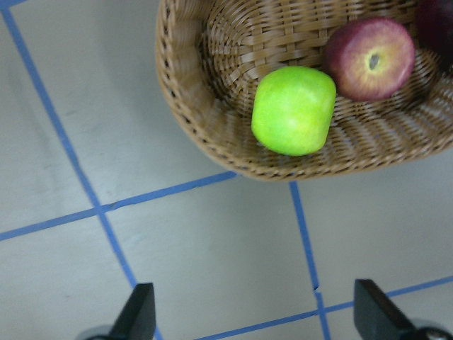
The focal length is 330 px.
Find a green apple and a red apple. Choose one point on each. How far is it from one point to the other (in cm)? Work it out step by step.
Green apple: pixel (294, 97), depth ≈ 27.9 cm
Red apple: pixel (370, 52), depth ≈ 27.2 cm
Gap across the image ≈ 7.1 cm
Depth gap = 27.9 − 27.2 = 0.7 cm
Distance = √(gap across the image² + depth gap²) = √(7.1² + 0.7²) = 7.1 cm
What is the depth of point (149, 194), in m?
0.39
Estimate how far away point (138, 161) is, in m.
0.38
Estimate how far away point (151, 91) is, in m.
0.35
